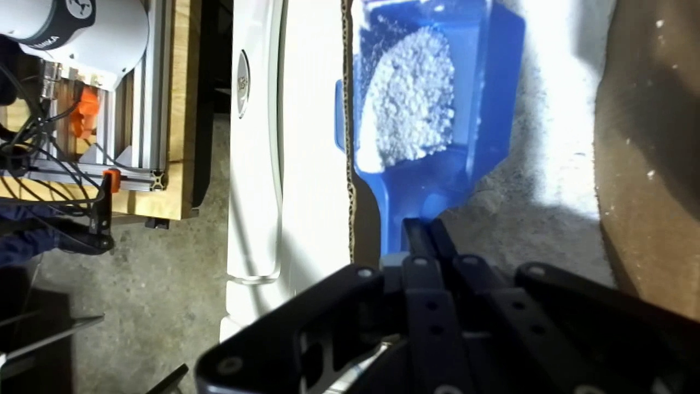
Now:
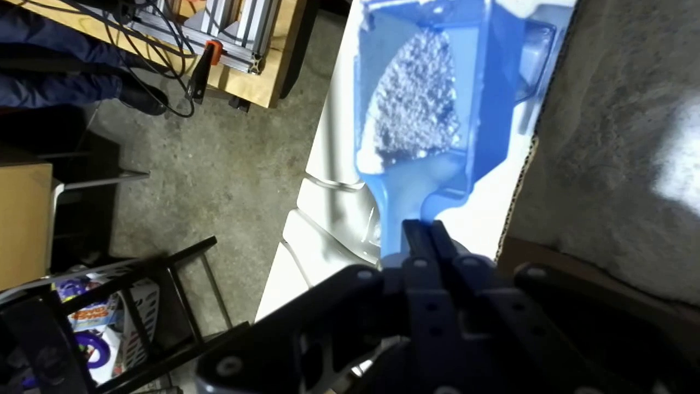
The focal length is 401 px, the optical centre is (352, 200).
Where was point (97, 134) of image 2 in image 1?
[42, 289]
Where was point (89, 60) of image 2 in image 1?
[20, 217]
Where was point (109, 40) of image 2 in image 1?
[11, 196]
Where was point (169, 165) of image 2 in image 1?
[123, 301]
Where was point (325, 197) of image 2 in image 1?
[251, 295]
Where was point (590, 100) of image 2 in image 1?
hidden
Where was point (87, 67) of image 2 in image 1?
[21, 224]
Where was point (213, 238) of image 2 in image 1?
[184, 366]
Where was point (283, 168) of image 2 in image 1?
hidden
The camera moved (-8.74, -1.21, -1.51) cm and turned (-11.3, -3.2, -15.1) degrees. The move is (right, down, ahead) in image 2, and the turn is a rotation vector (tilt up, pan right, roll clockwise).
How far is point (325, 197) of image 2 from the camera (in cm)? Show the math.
Same point in image 1: (251, 295)
Lens distortion: small
Without the rotation = (251, 295) rotated by (11.3, 3.2, 15.1) degrees = (266, 189)
Disparity in x = 266 − 325 = -59 px
Pixels from centre = 266 − 352 = -86 px
Depth = (focal length × move right − pixels from centre × move ahead) ÷ disparity = (401 × (-8.74) − (-86) × (-1.51)) ÷ (-59) = (-3504.74 − 129.86) ÷ (-59) = -3634.6 ÷ (-59) = 61.6 cm
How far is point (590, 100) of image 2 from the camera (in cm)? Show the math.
Same point in image 1: hidden, so can't triangulate
Depth ≈ 37.6 cm
